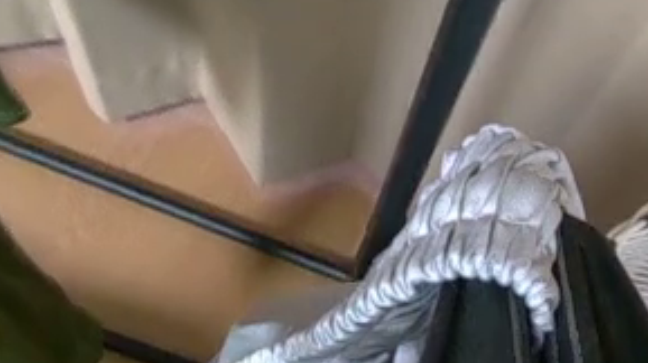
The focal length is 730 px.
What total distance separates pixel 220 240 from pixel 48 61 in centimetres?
25.9

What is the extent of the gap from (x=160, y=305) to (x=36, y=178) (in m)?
0.185

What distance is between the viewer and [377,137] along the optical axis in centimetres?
78.3

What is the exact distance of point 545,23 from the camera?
0.540 metres

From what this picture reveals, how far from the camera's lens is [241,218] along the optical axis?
2.727ft

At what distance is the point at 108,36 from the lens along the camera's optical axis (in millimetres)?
752

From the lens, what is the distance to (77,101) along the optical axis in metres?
0.858

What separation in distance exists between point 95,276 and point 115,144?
14.7 cm

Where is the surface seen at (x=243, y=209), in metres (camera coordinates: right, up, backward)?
(-0.085, -0.033, -0.832)

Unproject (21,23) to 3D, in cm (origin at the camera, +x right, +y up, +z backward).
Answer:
(-28.5, 14.9, -79.0)

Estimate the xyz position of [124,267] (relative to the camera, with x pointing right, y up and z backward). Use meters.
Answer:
(-0.200, -0.092, -0.793)

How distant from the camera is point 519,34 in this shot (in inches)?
22.06

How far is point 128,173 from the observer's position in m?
0.834

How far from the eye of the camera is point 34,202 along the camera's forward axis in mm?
814

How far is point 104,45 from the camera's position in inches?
29.88

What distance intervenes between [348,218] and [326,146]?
0.308 ft
